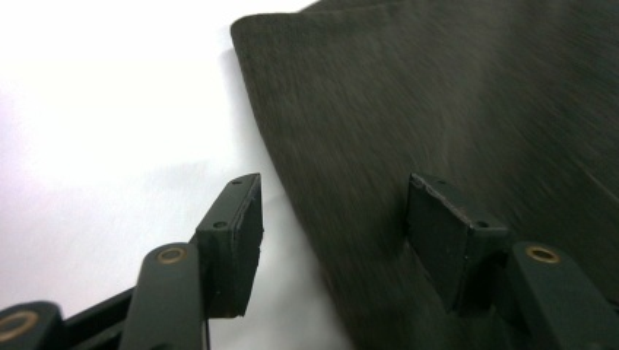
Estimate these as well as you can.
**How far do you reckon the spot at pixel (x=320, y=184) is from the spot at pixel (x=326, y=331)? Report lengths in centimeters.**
5.7 cm

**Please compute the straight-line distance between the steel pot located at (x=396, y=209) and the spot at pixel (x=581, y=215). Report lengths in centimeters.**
I don't see a steel pot.

